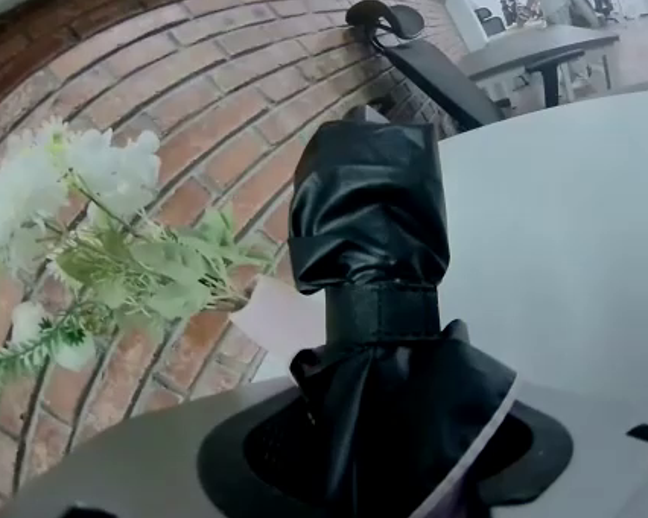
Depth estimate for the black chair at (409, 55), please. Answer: around 0.399 m
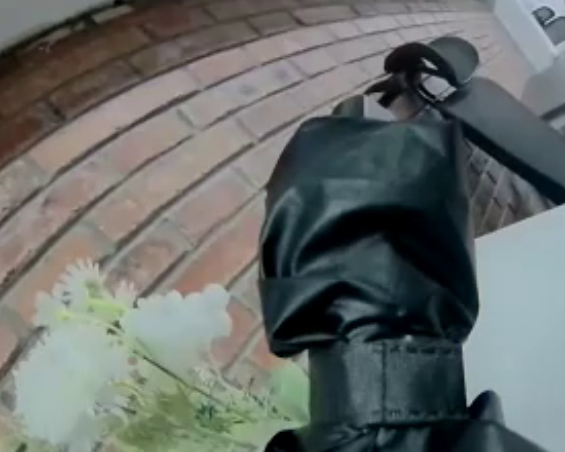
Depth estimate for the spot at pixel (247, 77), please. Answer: around 0.514 m
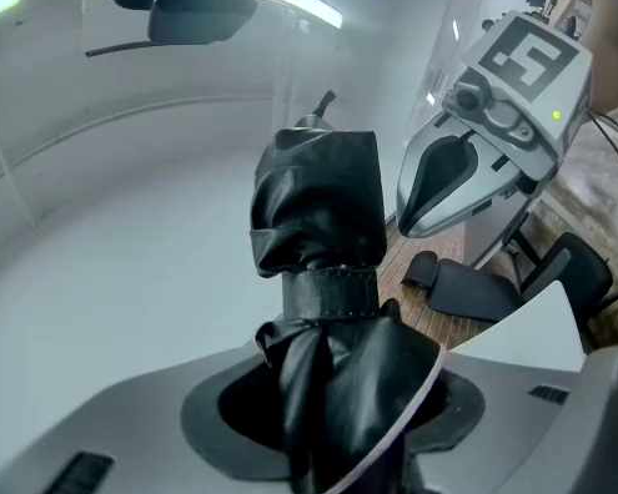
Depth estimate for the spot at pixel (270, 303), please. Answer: around 0.653 m
